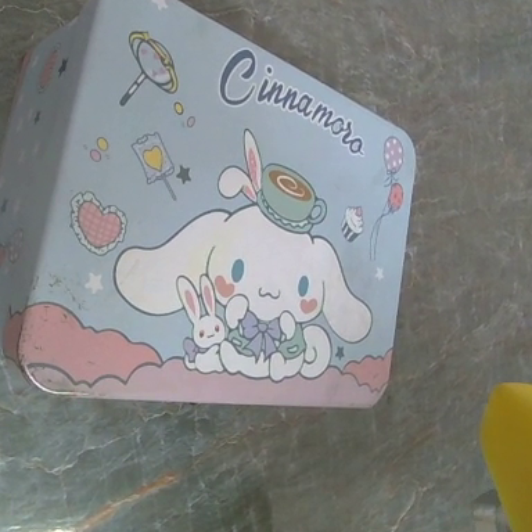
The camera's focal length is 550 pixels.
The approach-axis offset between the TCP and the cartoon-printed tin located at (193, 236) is 4 inches.
